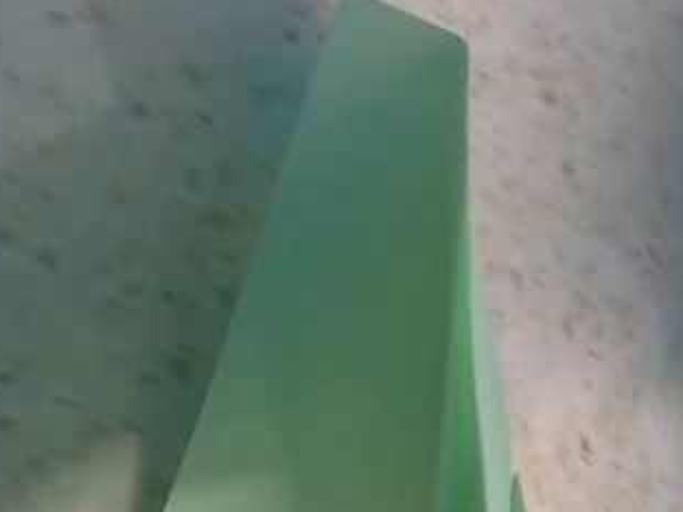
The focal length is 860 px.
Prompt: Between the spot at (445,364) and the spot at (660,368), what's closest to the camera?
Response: the spot at (445,364)

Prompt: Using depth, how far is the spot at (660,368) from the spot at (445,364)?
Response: 0.130 meters

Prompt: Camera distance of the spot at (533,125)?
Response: 0.181 meters

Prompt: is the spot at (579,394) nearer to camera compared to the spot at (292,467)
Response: no

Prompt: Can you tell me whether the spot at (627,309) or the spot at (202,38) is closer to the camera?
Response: the spot at (202,38)

